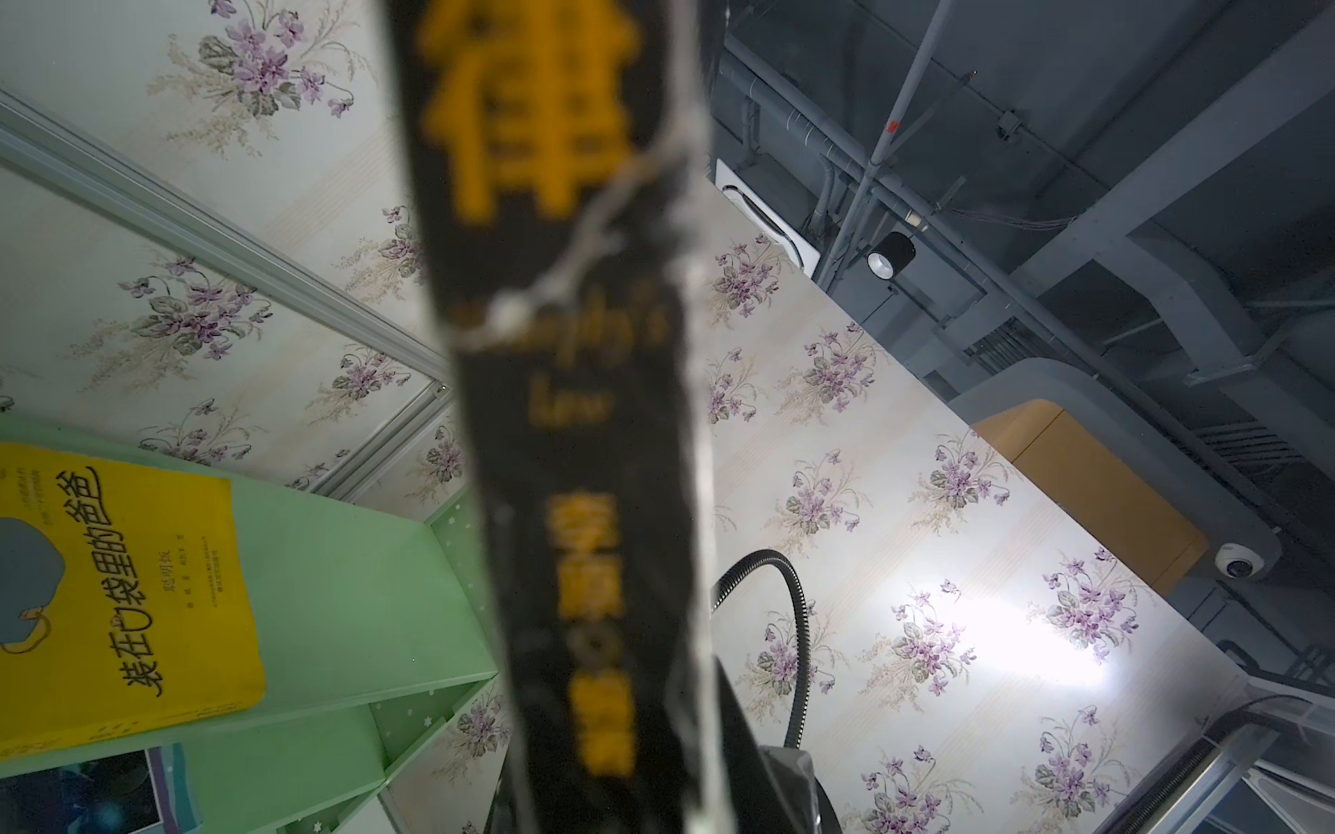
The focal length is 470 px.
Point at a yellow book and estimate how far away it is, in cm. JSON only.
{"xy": [127, 623], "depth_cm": 23.1}
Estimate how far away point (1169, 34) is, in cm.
172.2
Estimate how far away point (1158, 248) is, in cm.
167.0
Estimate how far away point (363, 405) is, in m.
0.713
